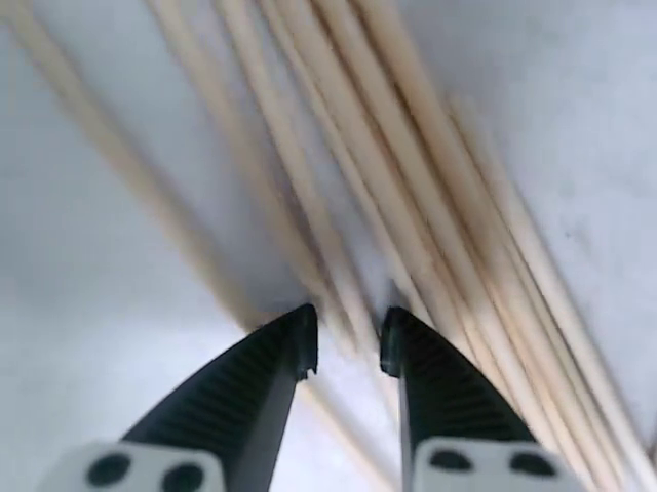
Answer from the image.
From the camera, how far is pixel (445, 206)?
roughly 5.0 inches
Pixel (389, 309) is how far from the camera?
roughly 5.4 inches
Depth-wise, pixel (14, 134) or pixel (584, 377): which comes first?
pixel (14, 134)
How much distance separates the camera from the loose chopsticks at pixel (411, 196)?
roughly 5.0 inches
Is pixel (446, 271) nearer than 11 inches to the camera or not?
yep
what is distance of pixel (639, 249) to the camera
roughly 5.3 inches
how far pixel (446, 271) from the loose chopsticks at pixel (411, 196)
roughly 1.0 inches
